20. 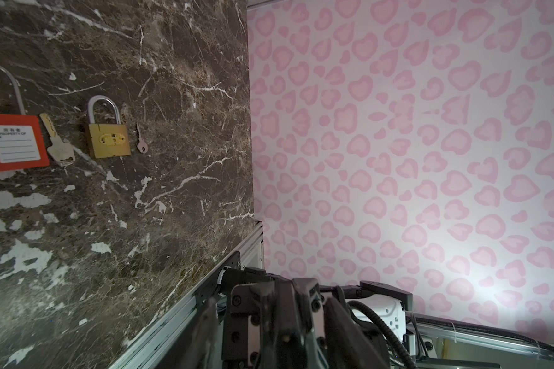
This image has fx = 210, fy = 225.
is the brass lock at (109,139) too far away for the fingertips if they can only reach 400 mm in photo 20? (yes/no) No.
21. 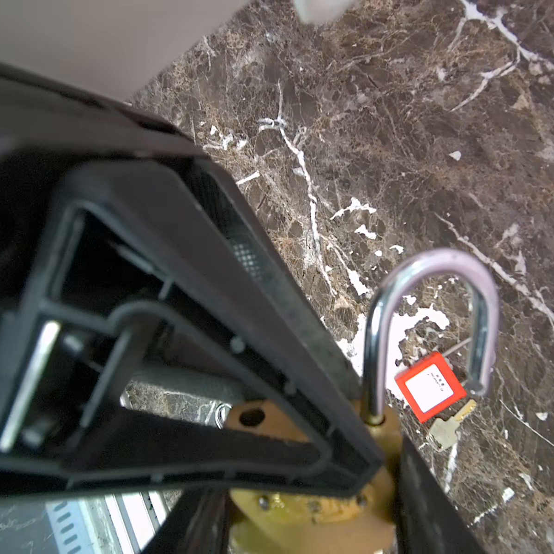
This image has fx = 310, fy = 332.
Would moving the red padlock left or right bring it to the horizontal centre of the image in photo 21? Left.
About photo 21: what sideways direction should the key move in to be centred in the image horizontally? Left.
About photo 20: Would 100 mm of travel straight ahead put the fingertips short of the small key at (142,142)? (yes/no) Yes.
